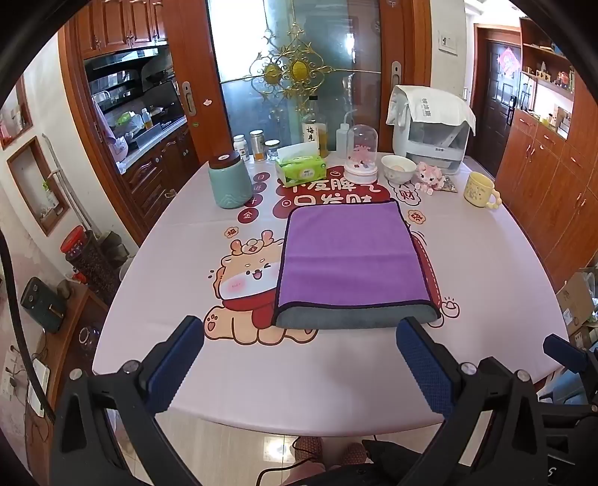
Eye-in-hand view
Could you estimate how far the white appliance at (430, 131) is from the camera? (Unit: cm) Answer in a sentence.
The camera sees the white appliance at (430, 131) at a depth of 58.7 cm.

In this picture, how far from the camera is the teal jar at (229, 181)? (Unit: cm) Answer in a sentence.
The estimated depth of the teal jar at (229, 181) from the camera is 55.4 cm.

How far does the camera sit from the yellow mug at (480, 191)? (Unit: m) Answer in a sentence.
In camera coordinates, the yellow mug at (480, 191) has a depth of 0.509 m.

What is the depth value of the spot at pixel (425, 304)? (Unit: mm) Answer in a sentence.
Looking through the camera, the spot at pixel (425, 304) is about 354 mm away.

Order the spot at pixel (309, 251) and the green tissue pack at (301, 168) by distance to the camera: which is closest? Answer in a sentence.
The nearer to the camera, of the spot at pixel (309, 251) and the green tissue pack at (301, 168), is the spot at pixel (309, 251).

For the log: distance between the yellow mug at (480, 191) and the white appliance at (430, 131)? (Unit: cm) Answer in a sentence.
Measured point to point, the yellow mug at (480, 191) and the white appliance at (430, 131) are 25.5 cm apart.

